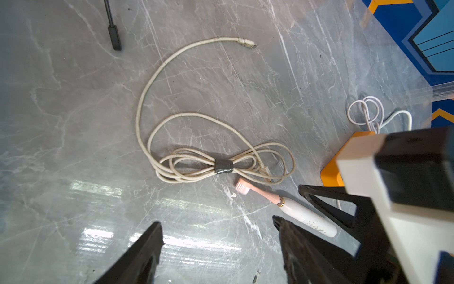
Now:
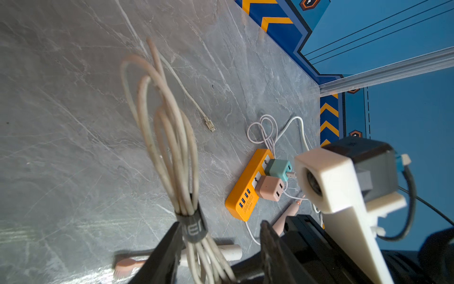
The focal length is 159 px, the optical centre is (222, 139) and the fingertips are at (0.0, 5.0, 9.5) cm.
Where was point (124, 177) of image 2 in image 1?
[249, 112]
